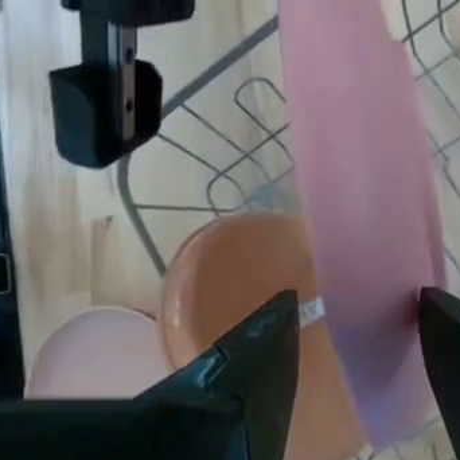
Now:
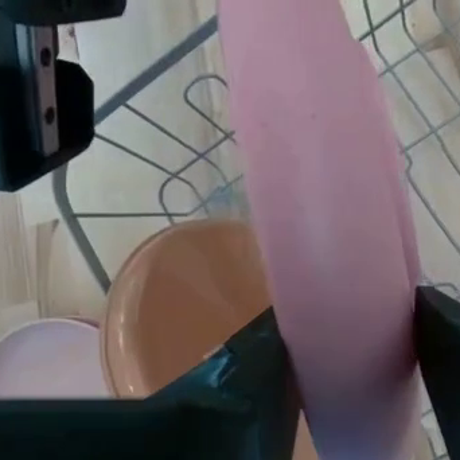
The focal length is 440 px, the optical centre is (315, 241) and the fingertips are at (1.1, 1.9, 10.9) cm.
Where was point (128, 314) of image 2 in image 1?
[183, 298]
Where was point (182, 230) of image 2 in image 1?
[230, 222]
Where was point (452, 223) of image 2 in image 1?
out of view
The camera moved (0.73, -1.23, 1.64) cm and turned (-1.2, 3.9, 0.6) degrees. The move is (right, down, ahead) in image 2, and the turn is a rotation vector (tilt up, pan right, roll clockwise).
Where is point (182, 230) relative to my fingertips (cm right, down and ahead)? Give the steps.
In image 1: (230, 222)
Lens distortion: small
Corrected for the turn = (230, 222) rotated by (1.2, -3.9, -0.6) degrees = (198, 213)
Parallax in y = 213 - 230 = -17 px
Pixels from centre = 213 - 241 = -28 px
Depth = (focal length · move down - pixels from centre · move ahead) / parallax = (440 · (-1.23) - (-28) · 1.64) / (-17) = (-541.2 - (-45.92)) / (-17) = -495.28 / (-17) = 29.1 cm
Right of the camera = (x - centre x) · depth / focal length = (182 - 315) · 29.1 / 440 = -8.8 cm
Down from the camera = (y - centre y) · depth / focal length = (230 - 241) · 29.1 / 440 = -0.7 cm
Offset = (right, down, depth) - fingertips = (-8.8, -0.7, 29.1) - (1.1, 1.9, 10.9) = (-9.9, -2.6, 18.2) cm
Between the fingers? no
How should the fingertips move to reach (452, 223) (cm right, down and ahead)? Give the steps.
In image 1: out of view, so can't triangulate
Depth by eye ≈ 35.1 cm
Right of the camera = (x - centre x) · depth / focal length = (452 - 315) · 35.1 / 440 = 10.9 cm
Down from the camera = (y - centre y) · depth / focal length = (223 - 241) · 35.1 / 440 = -1.4 cm
Offset = (right, down, depth) - fingertips = (10.9, -1.4, 35.1) - (1.1, 1.9, 10.9) = (9.8, -3.3, 24.2) cm
Between the fingers? no
